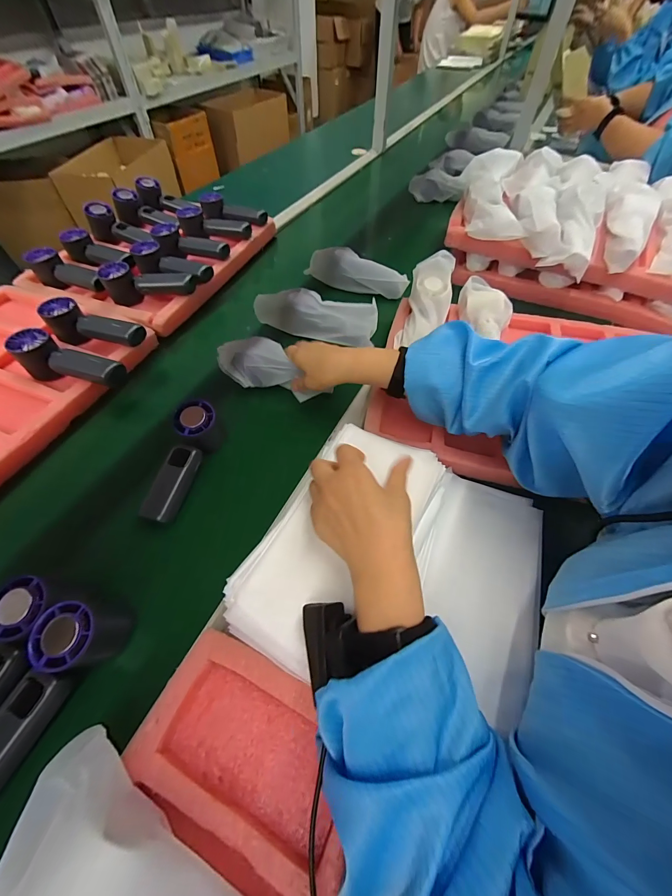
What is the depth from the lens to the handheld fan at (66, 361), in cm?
49.1
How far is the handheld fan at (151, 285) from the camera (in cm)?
59.8
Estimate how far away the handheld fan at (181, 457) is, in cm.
41.2
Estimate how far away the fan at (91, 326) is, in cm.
52.3
